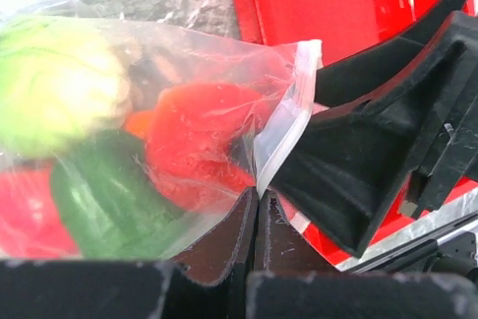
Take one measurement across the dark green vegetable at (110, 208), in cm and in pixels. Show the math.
Actual span ~ 6.8 cm
Endpoints: (70, 233), (152, 183)
Span in pixels = sqrt((152 - 70)**2 + (233 - 183)**2) = 96 px
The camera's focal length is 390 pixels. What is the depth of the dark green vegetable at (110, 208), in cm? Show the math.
Distance from the camera = focal length * actual span / span in pixels = 390 * 6.8 / 96 = 27.6 cm
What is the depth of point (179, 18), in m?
0.355
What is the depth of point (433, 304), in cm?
3.1
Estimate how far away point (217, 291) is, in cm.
4.6
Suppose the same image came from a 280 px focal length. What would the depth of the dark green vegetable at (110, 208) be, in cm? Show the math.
Distance from the camera = focal length * actual span / span in pixels = 280 * 6.8 / 96 = 19.8 cm
